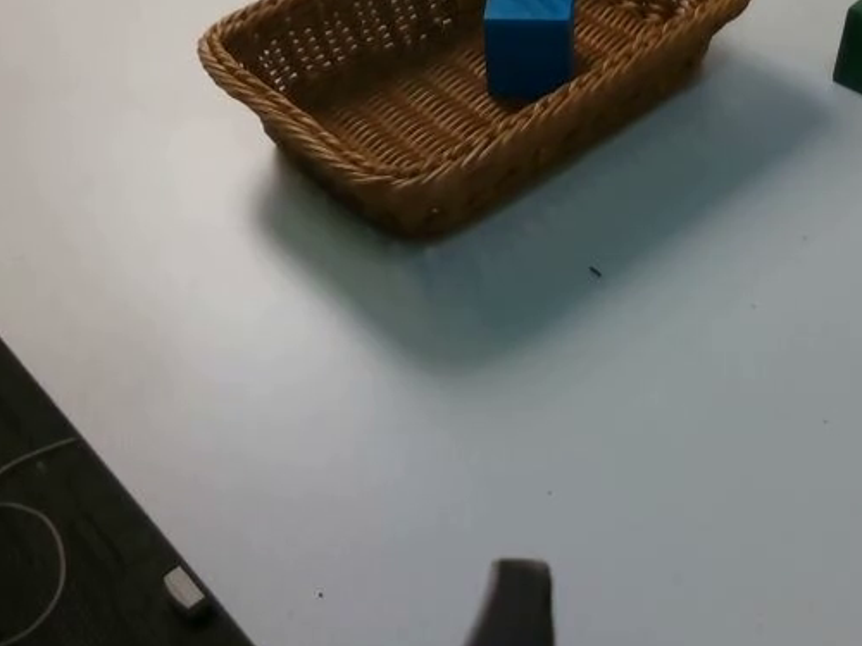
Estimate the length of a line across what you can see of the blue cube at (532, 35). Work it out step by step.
Physical span ≈ 5.0 cm
Opposite edges: (484, 34), (572, 36)
Span in the image = sqrt((572 - 484)^2 + (36 - 34)^2) = 88 px
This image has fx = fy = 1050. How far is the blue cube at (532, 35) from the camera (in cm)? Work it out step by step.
Depth = focal length * physical span / span in the image = 1050 * 5.0 / 88 = 59.7 cm
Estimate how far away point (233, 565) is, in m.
0.439
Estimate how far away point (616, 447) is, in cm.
47.3
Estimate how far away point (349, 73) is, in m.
0.655
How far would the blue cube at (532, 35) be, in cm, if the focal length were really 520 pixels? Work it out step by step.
Depth = focal length * physical span / span in the image = 520 * 5.0 / 88 = 29.5 cm
